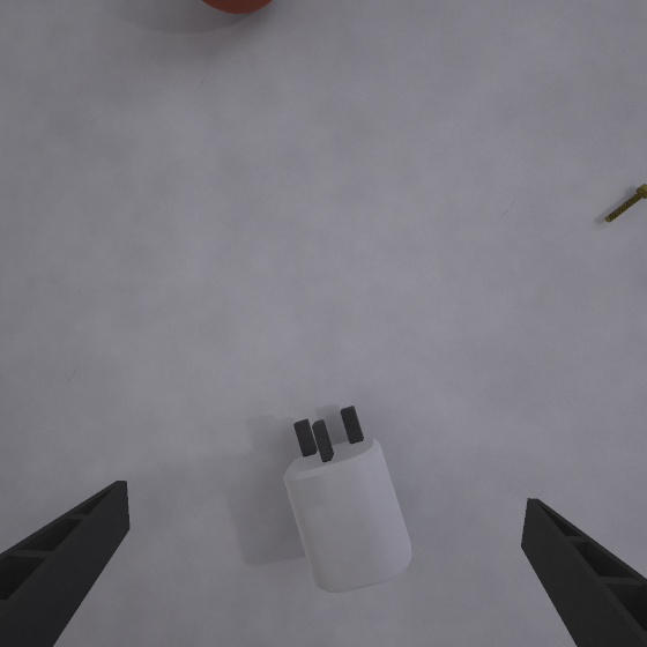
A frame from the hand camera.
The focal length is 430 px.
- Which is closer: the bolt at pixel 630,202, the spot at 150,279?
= bolt at pixel 630,202
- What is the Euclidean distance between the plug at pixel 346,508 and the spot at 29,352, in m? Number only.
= 0.183
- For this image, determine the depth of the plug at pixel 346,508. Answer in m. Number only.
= 0.162
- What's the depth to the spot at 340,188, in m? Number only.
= 0.203
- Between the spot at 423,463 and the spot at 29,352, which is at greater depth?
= spot at 29,352
